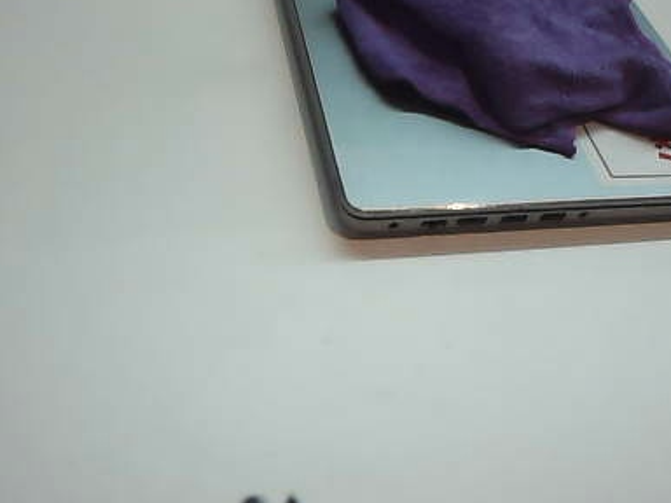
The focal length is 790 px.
What's the depth to pixel (x=159, y=491)? Report lengths in inches.
11.4
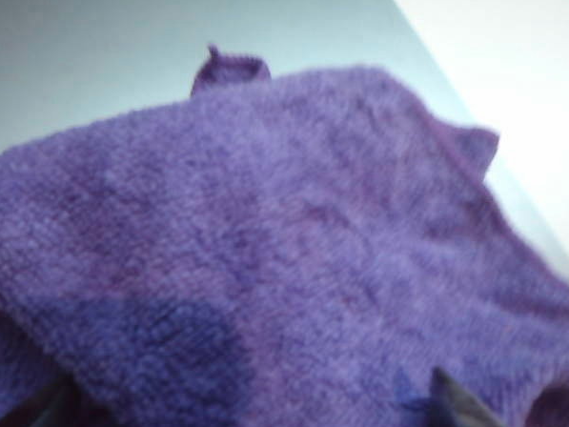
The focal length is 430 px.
What's the depth to pixel (x=524, y=44)? Report lengths in inches.
10.4
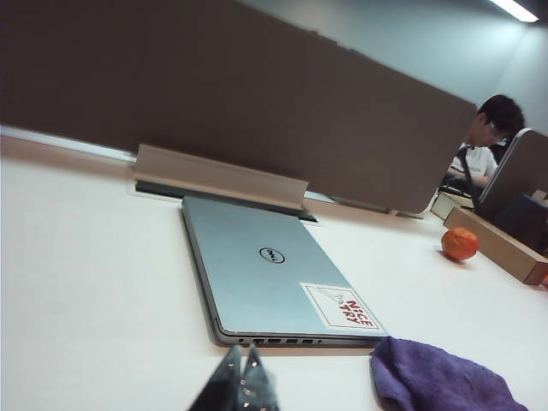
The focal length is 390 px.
What's the depth to the rag at (x=437, y=380)? Report lengths in inches.
16.5
